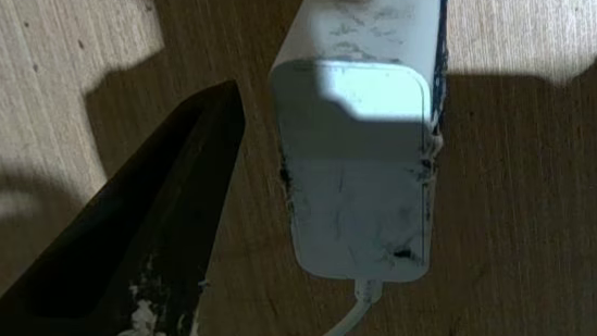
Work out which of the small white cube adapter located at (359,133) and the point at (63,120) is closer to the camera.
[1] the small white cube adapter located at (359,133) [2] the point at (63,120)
1

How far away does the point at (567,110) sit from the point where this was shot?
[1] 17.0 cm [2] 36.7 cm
1

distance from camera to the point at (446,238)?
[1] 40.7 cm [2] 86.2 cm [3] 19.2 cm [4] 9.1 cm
3

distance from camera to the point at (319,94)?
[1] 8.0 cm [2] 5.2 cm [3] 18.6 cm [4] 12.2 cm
4

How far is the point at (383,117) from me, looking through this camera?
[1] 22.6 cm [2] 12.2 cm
2

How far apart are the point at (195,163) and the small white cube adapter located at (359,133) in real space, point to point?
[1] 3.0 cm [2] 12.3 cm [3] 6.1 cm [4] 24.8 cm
1

